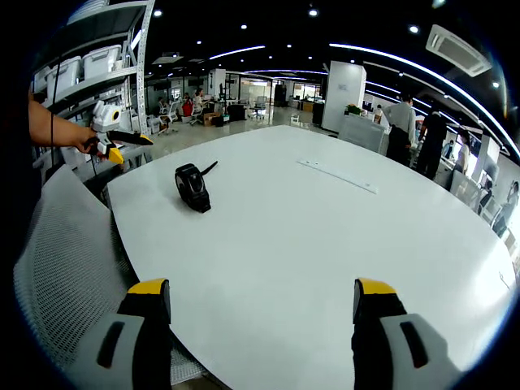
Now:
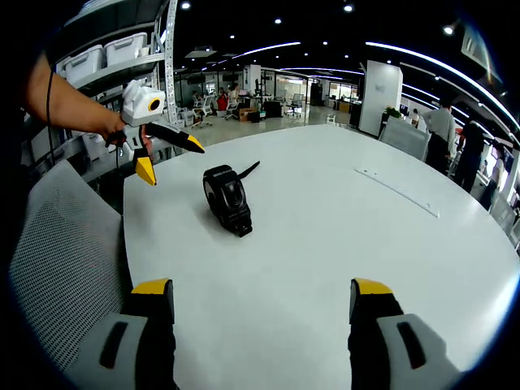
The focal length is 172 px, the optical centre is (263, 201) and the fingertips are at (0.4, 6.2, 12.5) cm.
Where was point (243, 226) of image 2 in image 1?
[204, 205]
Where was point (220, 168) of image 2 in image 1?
[187, 166]
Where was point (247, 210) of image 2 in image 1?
[206, 193]
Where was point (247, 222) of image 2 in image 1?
[206, 201]
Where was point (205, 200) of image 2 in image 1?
[177, 189]
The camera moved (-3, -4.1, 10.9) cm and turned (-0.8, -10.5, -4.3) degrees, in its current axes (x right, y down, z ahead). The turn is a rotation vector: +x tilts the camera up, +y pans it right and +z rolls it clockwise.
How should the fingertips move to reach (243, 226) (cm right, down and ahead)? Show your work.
Match in image 1: (204, 205)
Lens distortion: small
With the camera's turn undone = (204, 205) rotated by (0.8, 10.5, 4.3) degrees = (237, 199)
Shift in y = 199 - 226 = -27 px
Pixels from centre = 199 - 201 = -2 px
Depth = (focal length * move down - pixels from centre * move ahead) / shift = (172 * (-4.1) - (-2) * 10.9) / (-27) = (-705.2 - (-21.8)) / (-27) = -683.4 / (-27) = 25.3 cm
Right of the camera = (x - centre x) * depth / focal length = (243 - 263) * 25.3 / 172 = -2.9 cm
Down from the camera = (y - centre y) * depth / focal length = (226 - 201) * 25.3 / 172 = 3.7 cm
From the fingertips = (right, down, depth) - fingertips = (-2.9, 3.7, 25.3) - (0.4, 6.2, 12.5) = (-3.3, -2.5, 12.8) cm
Would the fingertips close on that exact spot? no
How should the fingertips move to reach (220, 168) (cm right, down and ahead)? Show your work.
Match in image 1: (187, 166)
Lens distortion: small
With the camera's turn undone = (187, 166) rotated by (0.8, 10.5, 4.3) degrees = (225, 161)
Shift in y = 161 - 168 = -7 px, too small to triangulate
Depth by eye ≈ 25.7 cm
Right of the camera ≈ -6.7 cm
Down from the camera ≈ -5.1 cm
From the fingertips = (right, down, depth) - fingertips = (-6.7, -5.1, 25.7) - (0.4, 6.2, 12.5) = (-7.1, -11.3, 13.2) cm
Would the fingertips close on that exact spot? no
